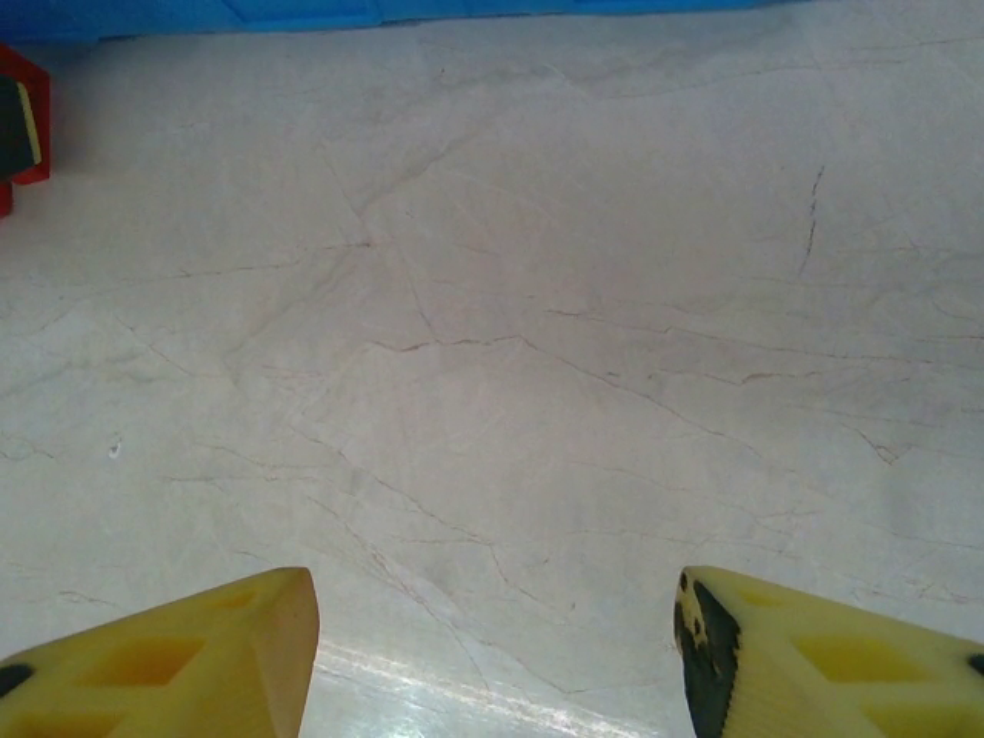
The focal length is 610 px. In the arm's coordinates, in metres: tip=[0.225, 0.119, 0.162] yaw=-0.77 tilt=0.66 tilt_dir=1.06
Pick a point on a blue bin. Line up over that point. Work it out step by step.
Blue bin: at (56, 23)
Where the gripper would land: (569, 526)
Gap right in the picture: about -0.237 m
Gap up in the picture: about 0.238 m
Picture right, in the arm's axes = (cos(yaw), sin(yaw)) = (cos(-0.77), sin(-0.77)) = (0.718, -0.696)
Picture up, in the arm's axes = (-sin(yaw), cos(yaw)) = (0.696, 0.718)
Move = gap right * picture right + gap up * picture up = -0.237 * (0.718, -0.696) + 0.238 * (0.696, 0.718) = (-0.005, 0.336) m
Goal = tip + move = (0.225, 0.119) + (-0.005, 0.336) = (0.220, 0.455) m
Length of the move = sqrt((-0.005)^2 + 0.336^2) = 0.336 m
Lined up before moving (within 0.02 m)? 0.336 >= 0.02, so no
